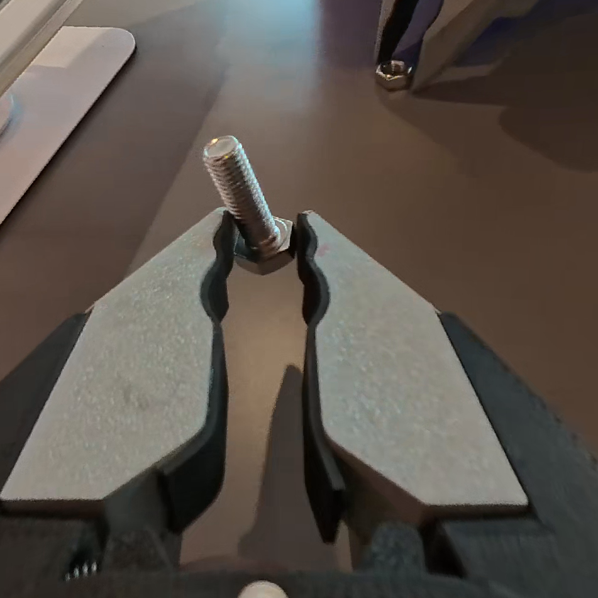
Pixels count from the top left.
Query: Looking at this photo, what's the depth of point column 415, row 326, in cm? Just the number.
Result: 9.4
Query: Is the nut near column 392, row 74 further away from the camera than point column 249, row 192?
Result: Yep
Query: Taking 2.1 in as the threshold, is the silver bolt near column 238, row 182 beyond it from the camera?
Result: Yep
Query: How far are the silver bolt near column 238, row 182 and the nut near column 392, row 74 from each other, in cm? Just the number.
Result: 17.8
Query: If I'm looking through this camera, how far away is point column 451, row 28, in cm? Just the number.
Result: 22.7
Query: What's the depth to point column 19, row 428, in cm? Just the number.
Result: 7.2
